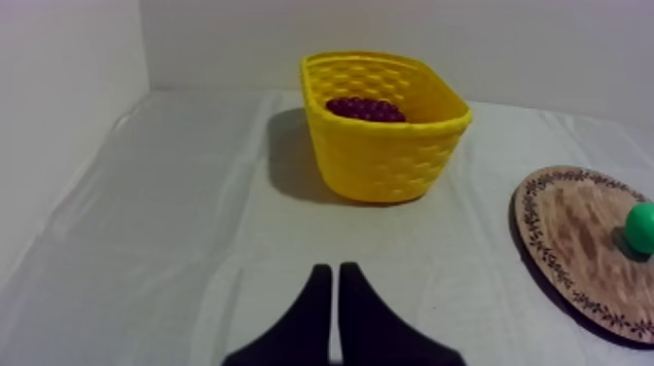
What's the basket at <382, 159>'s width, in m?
0.16
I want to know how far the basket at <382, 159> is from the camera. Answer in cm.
38
